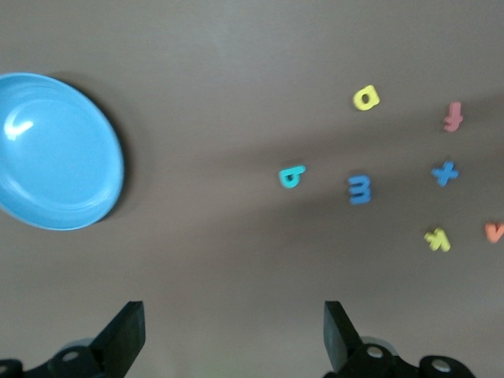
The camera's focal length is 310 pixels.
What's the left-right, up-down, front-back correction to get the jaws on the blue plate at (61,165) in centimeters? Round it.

24 cm left, 8 cm up, 24 cm forward

